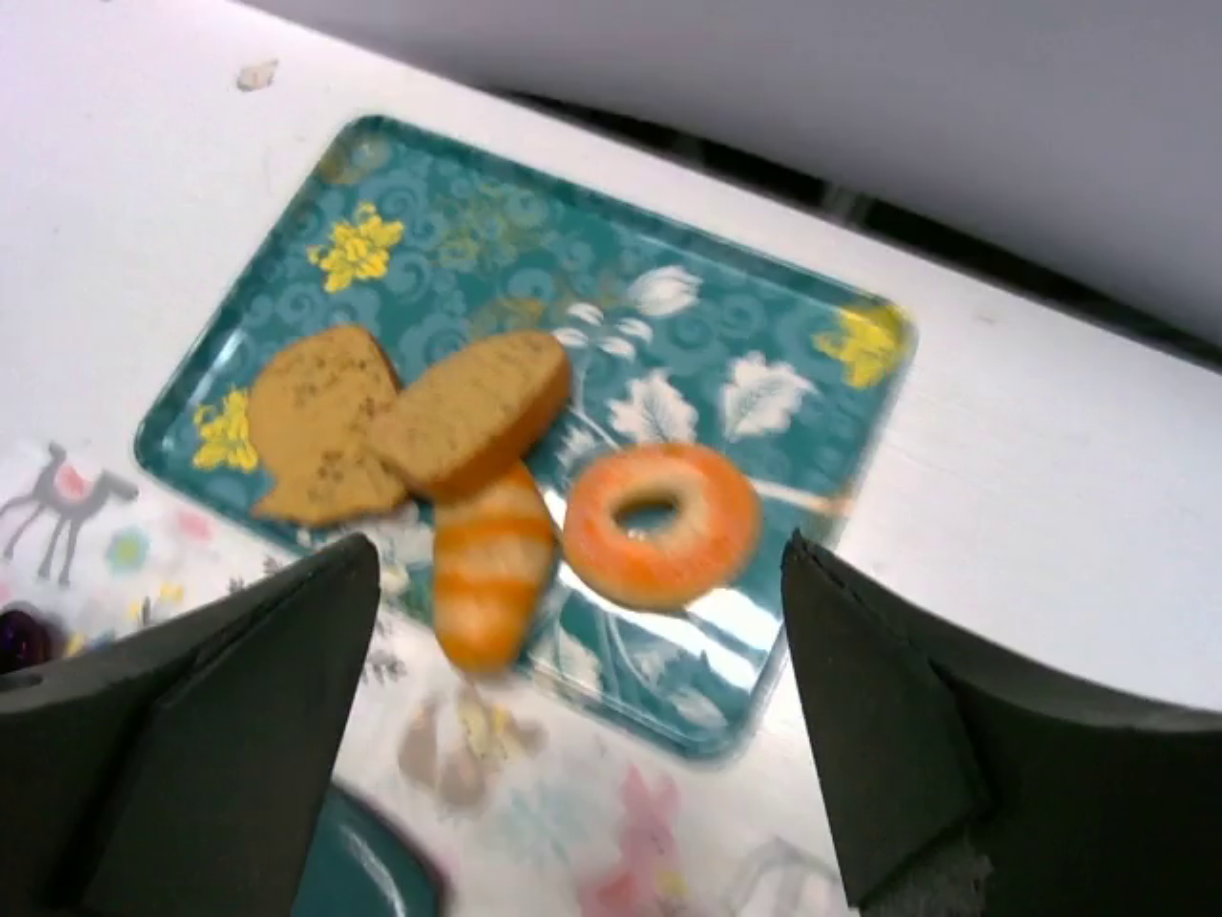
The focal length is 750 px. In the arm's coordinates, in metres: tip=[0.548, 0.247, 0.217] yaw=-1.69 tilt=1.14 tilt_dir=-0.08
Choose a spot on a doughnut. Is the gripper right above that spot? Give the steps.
Doughnut: pixel (663, 568)
Going straight down, the gripper lands at: (635, 613)
Error right in the picture ~ 0.014 m
Error up in the picture ~ 0.016 m
Picture right, in the arm's axes = (cos(yaw), sin(yaw)) = (cos(-1.69), sin(-1.69)) = (-0.119, -0.993)
Picture up, in the arm's axes = (-sin(yaw), cos(yaw)) = (0.993, -0.119)
Move = error right * picture right + error up * picture up = 0.014 * (-0.119, -0.993) + 0.016 * (0.993, -0.119) = (0.014, -0.016) m
Target = tip + move = (0.548, 0.247) + (0.014, -0.016) = (0.562, 0.231) m
Distance to move = sqrt(0.014**2 + (-0.016)**2) = 0.021 m
Lined up (within 0.02 m)? 0.021 >= 0.02, so no
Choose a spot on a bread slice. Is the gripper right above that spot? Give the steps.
Bread slice: pixel (468, 419)
Going straight down, the gripper lands at: (635, 613)
Error right in the picture ~ -0.065 m
Error up in the picture ~ 0.075 m
Picture right, in the arm's axes = (cos(yaw), sin(yaw)) = (cos(-1.69), sin(-1.69)) = (-0.119, -0.993)
Picture up, in the arm's axes = (-sin(yaw), cos(yaw)) = (0.993, -0.119)
Move = error right * picture right + error up * picture up = -0.065 * (-0.119, -0.993) + 0.075 * (0.993, -0.119) = (0.082, 0.056) m
Target = tip + move = (0.548, 0.247) + (0.082, 0.056) = (0.630, 0.303) m
Distance to move = sqrt(0.082**2 + 0.056**2) = 0.099 m
Lined up (within 0.02 m)? 0.099 >= 0.02, so no
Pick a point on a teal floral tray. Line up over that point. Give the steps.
Teal floral tray: pixel (417, 237)
Going straight down, the gripper lands at: (635, 613)
Error right in the picture ~ -0.111 m
Error up in the picture ~ 0.189 m
Picture right, in the arm's axes = (cos(yaw), sin(yaw)) = (cos(-1.69), sin(-1.69)) = (-0.119, -0.993)
Picture up, in the arm's axes = (-sin(yaw), cos(yaw)) = (0.993, -0.119)
Move = error right * picture right + error up * picture up = -0.111 * (-0.119, -0.993) + 0.189 * (0.993, -0.119) = (0.201, 0.088) m
Target = tip + move = (0.548, 0.247) + (0.201, 0.088) = (0.749, 0.335) m
Distance to move = sqrt(0.201**2 + 0.088**2) = 0.219 m
Lined up before the move (within 0.02 m)? 0.219 >= 0.02, so no
